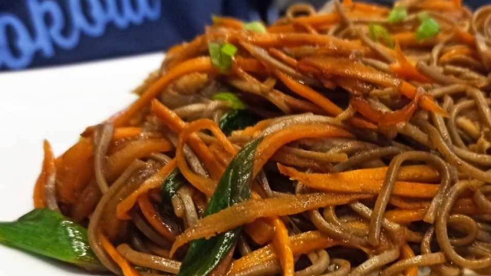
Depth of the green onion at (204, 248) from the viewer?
Around 31.4 cm.
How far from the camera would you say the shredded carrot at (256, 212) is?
It's 31.2 cm away.
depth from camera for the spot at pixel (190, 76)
36.5 cm from the camera.
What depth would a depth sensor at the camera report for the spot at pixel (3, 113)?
The depth is 41.2 cm.
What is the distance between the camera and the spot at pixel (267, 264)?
It's roughly 31.7 cm from the lens.
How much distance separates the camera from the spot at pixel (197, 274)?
It's about 30.7 cm away.
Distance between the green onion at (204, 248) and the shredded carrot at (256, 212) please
Around 2.2 cm, point to point.
